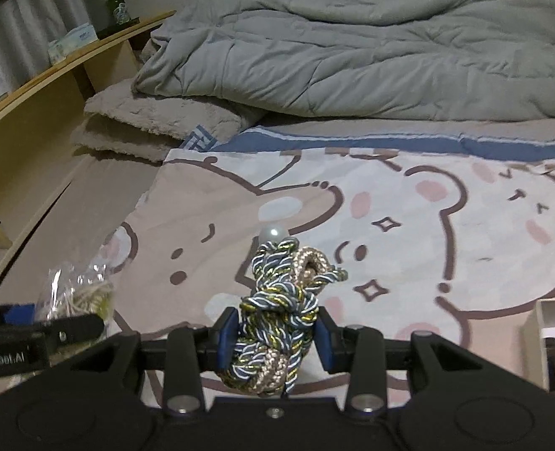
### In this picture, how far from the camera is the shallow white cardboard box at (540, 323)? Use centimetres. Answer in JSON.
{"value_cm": 19.6}

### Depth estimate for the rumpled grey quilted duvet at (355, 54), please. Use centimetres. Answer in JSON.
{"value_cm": 61.6}

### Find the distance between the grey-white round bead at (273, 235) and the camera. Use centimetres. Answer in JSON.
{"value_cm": 16.1}

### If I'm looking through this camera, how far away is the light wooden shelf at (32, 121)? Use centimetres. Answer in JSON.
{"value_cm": 74.0}

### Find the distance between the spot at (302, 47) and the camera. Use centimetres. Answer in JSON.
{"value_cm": 65.5}

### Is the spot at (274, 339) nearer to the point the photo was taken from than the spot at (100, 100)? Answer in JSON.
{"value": true}

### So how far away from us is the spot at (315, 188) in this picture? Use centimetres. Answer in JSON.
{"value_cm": 46.3}

